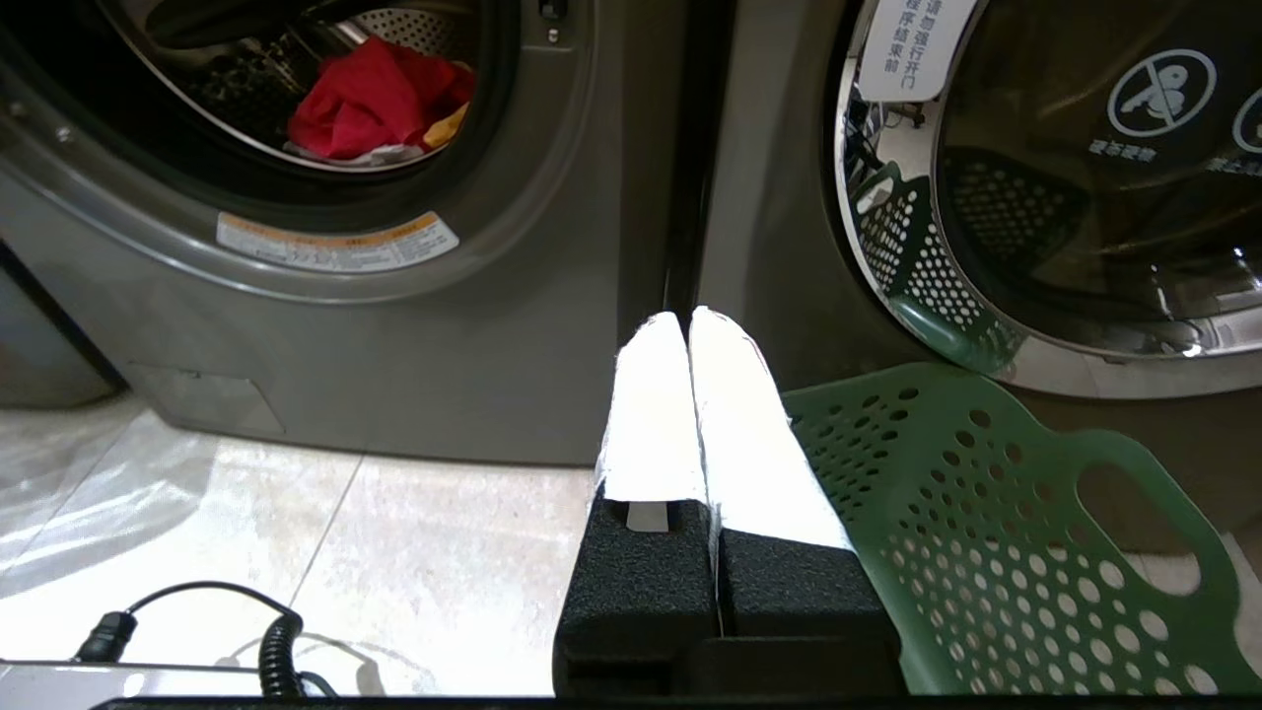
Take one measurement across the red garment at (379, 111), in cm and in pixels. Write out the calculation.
True span: about 11.0 cm
Edges: (366, 152), (401, 47)
Apparent span = sqrt((401 - 366)^2 + (152 - 47)^2) = 111 px
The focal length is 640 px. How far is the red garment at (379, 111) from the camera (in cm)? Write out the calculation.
Distance = focal length * true span / apparent span = 640 * 11.0 / 111 = 63.4 cm
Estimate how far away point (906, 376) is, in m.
0.564
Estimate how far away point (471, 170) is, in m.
0.550
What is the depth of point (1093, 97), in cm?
38.8
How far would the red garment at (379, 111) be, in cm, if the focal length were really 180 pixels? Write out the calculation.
Distance = focal length * true span / apparent span = 180 * 11.0 / 111 = 17.8 cm
